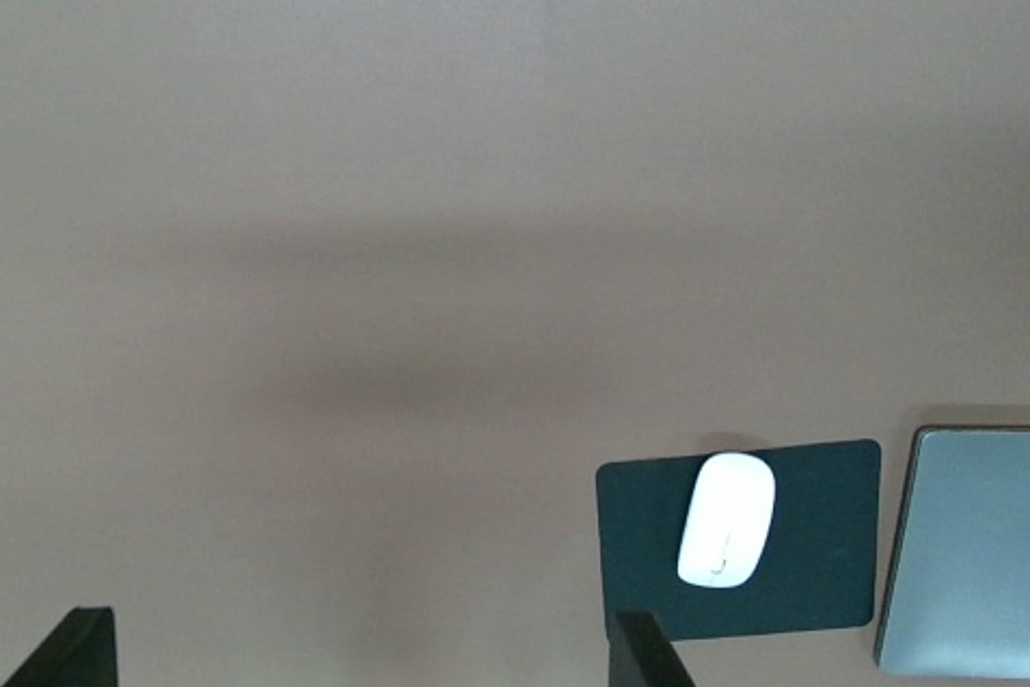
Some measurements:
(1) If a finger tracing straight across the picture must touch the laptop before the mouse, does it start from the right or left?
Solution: right
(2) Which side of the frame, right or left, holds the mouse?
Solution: right
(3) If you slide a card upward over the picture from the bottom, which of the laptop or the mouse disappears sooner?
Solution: the laptop
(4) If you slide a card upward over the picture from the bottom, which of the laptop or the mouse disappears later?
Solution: the mouse
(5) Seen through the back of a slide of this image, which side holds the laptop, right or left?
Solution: left
